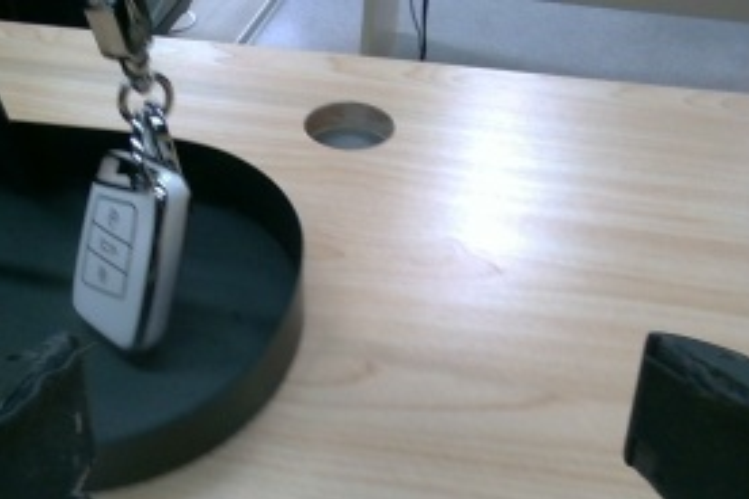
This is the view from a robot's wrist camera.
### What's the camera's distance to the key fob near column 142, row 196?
19.5 centimetres

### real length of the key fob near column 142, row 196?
6.4 centimetres

